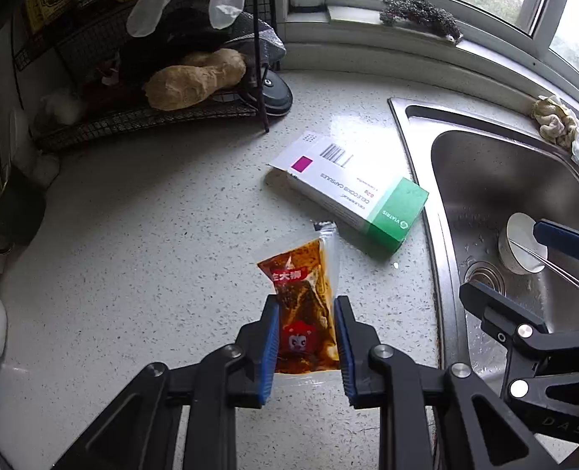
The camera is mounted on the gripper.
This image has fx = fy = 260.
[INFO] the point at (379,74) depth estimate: 31.5 cm.
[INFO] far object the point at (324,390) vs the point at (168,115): The point at (168,115).
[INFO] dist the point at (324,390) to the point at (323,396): 0.5 cm.
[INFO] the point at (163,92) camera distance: 18.0 cm.
